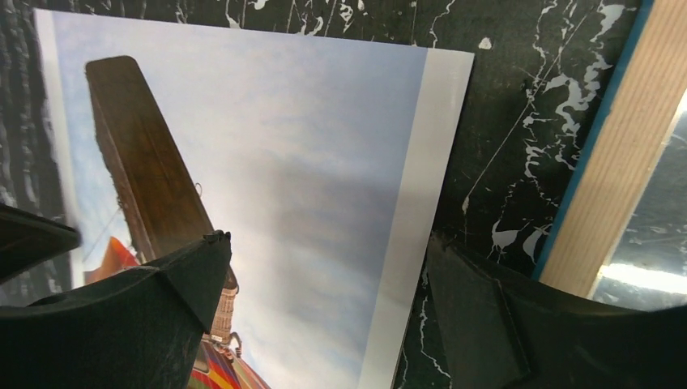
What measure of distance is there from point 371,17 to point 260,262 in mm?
140

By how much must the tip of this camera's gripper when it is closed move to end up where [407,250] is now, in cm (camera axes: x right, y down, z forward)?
(3.6, 0.6, 1.0)

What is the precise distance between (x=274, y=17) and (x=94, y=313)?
0.147 m

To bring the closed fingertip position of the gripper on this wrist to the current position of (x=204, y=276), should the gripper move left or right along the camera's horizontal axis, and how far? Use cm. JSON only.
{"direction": "left", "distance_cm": 4.1}

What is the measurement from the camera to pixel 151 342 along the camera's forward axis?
0.288ft

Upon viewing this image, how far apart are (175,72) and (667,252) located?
0.795 ft

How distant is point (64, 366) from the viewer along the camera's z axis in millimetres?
61

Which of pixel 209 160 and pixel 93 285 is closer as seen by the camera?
pixel 93 285

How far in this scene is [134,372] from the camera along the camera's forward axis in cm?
8.1

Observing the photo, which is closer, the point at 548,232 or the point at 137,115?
the point at 548,232

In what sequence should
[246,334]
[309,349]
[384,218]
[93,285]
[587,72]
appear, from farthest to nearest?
[246,334], [309,349], [384,218], [587,72], [93,285]

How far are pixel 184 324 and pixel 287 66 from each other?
0.121 metres

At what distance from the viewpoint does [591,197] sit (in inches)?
4.30

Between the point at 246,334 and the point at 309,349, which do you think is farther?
the point at 246,334

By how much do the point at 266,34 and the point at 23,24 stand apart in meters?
0.244

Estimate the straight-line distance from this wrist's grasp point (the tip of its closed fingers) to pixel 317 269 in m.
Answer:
0.041

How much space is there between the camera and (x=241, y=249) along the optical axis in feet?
0.687

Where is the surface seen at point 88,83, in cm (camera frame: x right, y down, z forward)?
(-18.3, -8.2, 24.9)

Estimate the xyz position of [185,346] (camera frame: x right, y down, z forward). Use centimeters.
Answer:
(-4.8, 4.5, 10.7)

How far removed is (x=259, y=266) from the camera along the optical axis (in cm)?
20.5

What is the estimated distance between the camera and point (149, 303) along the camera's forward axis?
86 millimetres

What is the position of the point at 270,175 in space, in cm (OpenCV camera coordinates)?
(-3.9, -1.2, 18.6)

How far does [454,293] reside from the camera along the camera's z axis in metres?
0.115

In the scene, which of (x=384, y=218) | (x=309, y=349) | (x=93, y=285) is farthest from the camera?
(x=309, y=349)

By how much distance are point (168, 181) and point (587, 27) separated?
0.757 feet

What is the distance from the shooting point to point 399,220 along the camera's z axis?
0.517 feet

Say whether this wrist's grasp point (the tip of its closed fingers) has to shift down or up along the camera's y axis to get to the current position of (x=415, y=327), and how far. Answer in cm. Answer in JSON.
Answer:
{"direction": "down", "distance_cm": 4.3}
